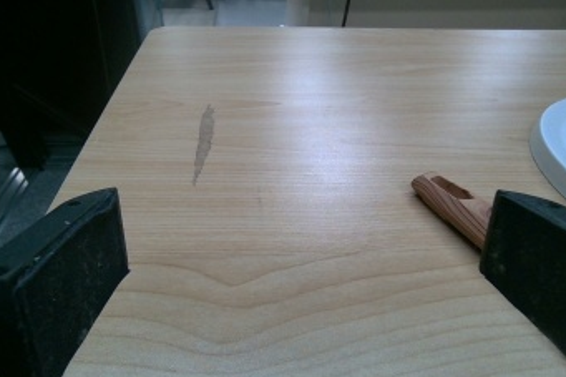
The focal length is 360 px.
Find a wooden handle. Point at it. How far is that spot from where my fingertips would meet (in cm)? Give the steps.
Where the fingertips would meet: at (297, 202), depth ≈ 11.2 cm
Wooden handle: at (457, 206), depth ≈ 17.1 cm
Forward = object depth - fingertip depth = 17.1 - 11.2 = 5.9 cm
Right of the fingertips ≈ 8.1 cm
Down from the fingertips ≈ 0.3 cm
Distance = √(forward² + right² + down²) = √(5.9² + 8.1² + 0.3²) = 10.0 cm
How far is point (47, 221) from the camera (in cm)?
7.6
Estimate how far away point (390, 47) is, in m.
0.373
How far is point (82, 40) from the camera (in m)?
1.104
